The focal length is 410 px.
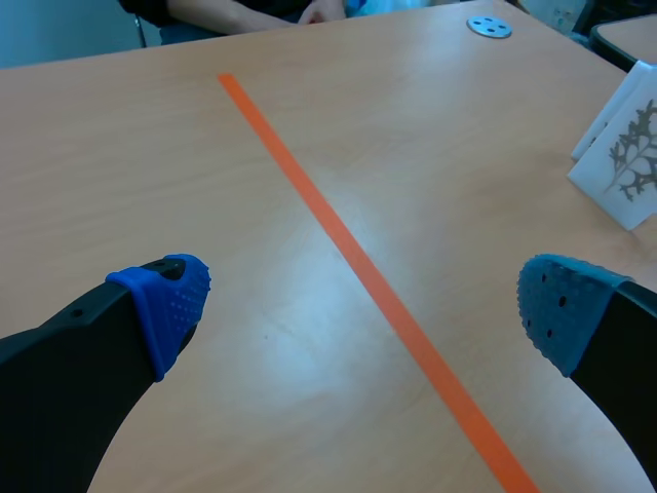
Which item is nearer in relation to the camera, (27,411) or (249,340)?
(27,411)

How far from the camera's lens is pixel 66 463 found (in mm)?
69

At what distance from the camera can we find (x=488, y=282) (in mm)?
356

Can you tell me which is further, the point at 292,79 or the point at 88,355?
the point at 292,79

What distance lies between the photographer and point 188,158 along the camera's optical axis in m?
0.411

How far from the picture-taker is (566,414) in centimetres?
29.1

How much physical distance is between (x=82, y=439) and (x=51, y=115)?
18.74 inches

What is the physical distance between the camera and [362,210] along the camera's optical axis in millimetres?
394

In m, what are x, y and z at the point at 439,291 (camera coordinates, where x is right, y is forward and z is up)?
(0.092, 0.345, -0.031)

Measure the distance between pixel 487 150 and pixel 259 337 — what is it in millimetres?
346

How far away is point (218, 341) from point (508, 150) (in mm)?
395

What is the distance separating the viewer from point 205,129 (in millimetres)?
443

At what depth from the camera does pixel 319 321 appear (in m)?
0.316

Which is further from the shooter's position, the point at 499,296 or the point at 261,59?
the point at 261,59

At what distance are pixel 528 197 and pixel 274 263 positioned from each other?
0.282 meters

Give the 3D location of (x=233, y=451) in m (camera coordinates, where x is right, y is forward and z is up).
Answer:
(-0.062, 0.255, -0.125)

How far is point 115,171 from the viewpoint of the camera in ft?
1.280
